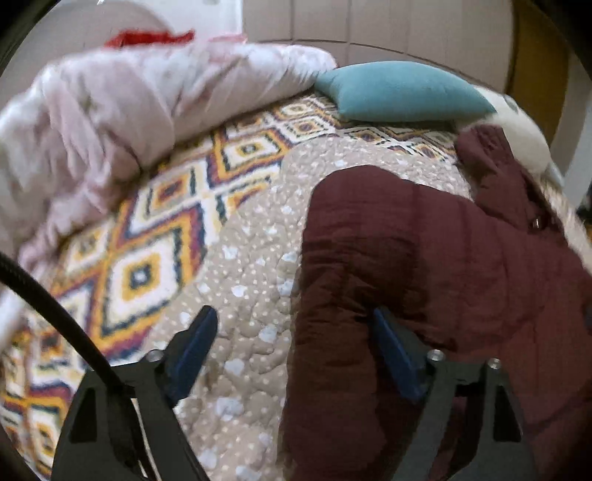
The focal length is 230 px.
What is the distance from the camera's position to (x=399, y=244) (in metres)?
0.11

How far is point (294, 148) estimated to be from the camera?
12.50 inches

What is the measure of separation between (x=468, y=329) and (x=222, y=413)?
0.473 ft

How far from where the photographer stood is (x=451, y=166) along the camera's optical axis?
11.97 inches

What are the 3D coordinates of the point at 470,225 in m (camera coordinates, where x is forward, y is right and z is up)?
(0.112, 0.110, 0.014)

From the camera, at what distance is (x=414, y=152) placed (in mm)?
339

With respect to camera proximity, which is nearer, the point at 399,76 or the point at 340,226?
the point at 340,226

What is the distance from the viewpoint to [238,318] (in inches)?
5.81

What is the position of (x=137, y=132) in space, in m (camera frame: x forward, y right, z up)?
(0.226, -0.214, 0.156)

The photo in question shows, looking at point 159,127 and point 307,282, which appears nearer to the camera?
point 307,282

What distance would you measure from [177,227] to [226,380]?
6.42 inches

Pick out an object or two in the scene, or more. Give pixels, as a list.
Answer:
- crumpled pale pink duvet (111, 118)

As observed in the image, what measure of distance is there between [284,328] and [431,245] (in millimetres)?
103

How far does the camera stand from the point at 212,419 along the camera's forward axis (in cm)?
10.0

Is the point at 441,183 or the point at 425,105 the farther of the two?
the point at 425,105

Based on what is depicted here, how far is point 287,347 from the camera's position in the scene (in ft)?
0.44

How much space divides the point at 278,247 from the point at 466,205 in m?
0.15

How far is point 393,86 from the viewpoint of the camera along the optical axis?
347mm
